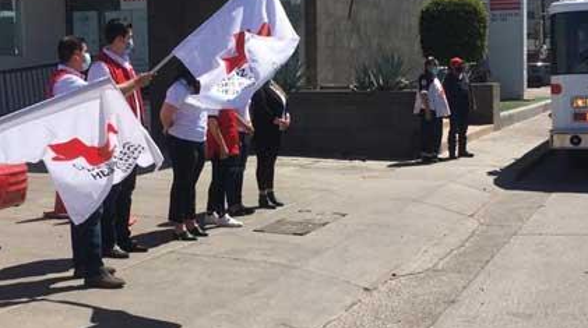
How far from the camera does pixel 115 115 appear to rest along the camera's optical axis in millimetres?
5459

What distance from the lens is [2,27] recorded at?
1605 centimetres

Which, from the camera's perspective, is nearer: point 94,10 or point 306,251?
point 306,251

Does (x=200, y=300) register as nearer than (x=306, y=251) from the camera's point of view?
Yes

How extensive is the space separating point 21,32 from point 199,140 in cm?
1020

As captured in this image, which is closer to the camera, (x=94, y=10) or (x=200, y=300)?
(x=200, y=300)

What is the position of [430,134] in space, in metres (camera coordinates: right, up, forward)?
(2.27, 0.49, 14.10)

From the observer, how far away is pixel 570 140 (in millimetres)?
12066

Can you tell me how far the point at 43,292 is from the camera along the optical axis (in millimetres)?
6198

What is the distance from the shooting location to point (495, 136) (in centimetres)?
1879

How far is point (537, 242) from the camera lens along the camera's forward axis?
8496 millimetres

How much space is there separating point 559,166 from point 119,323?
34.3 ft

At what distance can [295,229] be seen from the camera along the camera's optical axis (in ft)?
28.4

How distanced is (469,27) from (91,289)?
2389 cm

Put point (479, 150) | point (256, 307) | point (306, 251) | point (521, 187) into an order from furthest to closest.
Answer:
point (479, 150), point (521, 187), point (306, 251), point (256, 307)

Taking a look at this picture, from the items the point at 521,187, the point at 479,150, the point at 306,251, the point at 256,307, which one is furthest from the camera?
the point at 479,150

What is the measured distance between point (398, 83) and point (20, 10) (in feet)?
24.4

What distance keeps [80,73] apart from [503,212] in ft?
18.9

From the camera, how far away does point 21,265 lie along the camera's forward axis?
7.00 meters

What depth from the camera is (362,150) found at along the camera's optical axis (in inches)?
592

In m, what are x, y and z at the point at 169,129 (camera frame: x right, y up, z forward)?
(-1.09, 0.31, 7.45)

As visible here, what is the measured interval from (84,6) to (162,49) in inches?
117

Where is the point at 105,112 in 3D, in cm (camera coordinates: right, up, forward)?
(-120, 33, 540)
